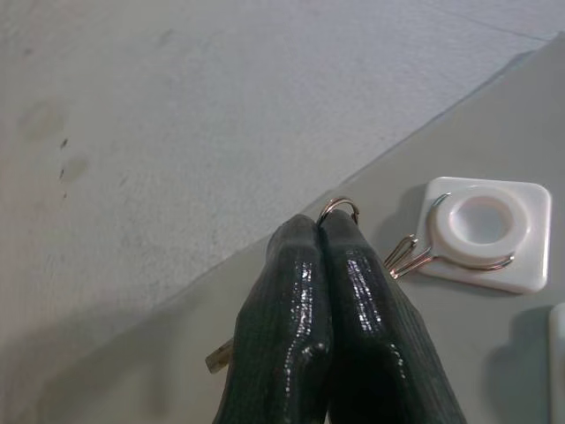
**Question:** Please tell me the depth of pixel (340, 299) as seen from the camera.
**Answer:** 2.5 inches

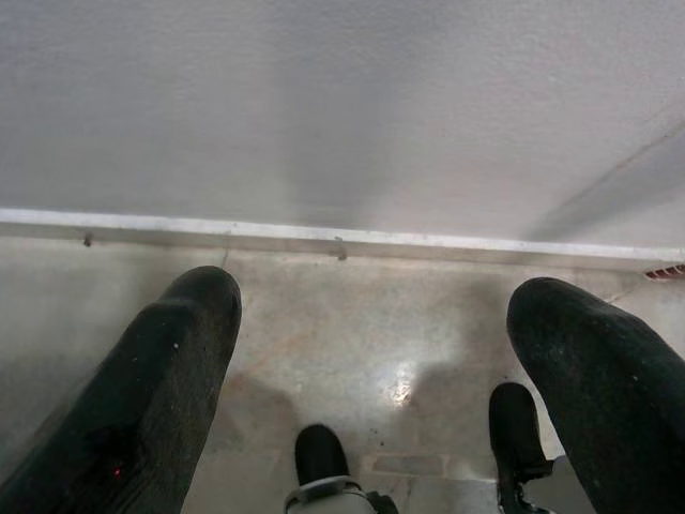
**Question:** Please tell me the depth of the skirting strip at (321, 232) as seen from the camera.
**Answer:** 23.6 inches

